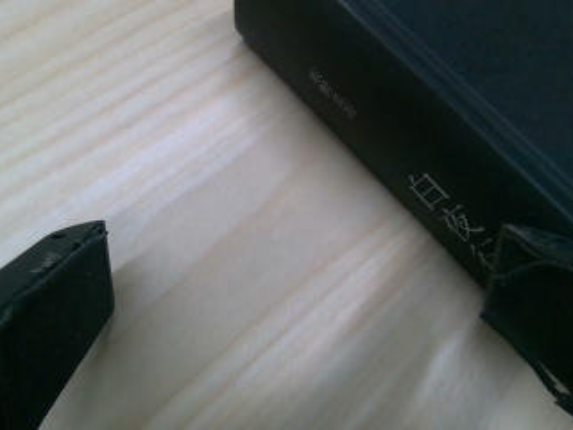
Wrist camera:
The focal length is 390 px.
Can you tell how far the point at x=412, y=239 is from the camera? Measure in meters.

0.121 m

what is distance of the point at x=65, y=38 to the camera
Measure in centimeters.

12.3 cm

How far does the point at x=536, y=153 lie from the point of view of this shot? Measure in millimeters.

89 mm

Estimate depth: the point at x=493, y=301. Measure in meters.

0.088 m

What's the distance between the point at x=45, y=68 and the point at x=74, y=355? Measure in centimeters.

9.4 cm

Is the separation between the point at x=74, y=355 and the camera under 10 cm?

yes

